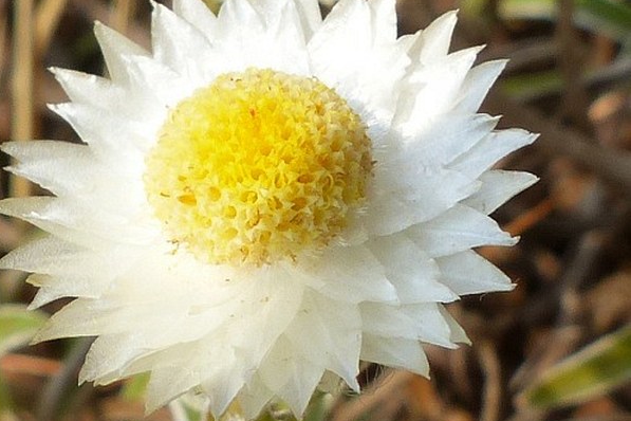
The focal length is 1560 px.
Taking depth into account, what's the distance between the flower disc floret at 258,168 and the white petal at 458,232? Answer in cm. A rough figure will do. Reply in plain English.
The flower disc floret at 258,168 and the white petal at 458,232 are 1 cm apart.

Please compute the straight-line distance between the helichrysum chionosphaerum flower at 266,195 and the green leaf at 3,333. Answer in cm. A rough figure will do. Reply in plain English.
Measured in 3D, the distance from the helichrysum chionosphaerum flower at 266,195 to the green leaf at 3,333 is 3 cm.

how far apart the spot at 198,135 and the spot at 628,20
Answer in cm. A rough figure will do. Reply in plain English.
The distance of the spot at 198,135 from the spot at 628,20 is about 4 cm.

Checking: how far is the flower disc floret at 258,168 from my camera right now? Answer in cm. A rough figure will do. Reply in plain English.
The depth of the flower disc floret at 258,168 is 7 cm.

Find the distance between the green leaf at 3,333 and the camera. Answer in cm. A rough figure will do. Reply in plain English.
The distance from the camera to the green leaf at 3,333 is 9 cm.

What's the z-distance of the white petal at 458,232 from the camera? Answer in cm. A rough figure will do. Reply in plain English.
The white petal at 458,232 has a depth from the camera of 7 cm.

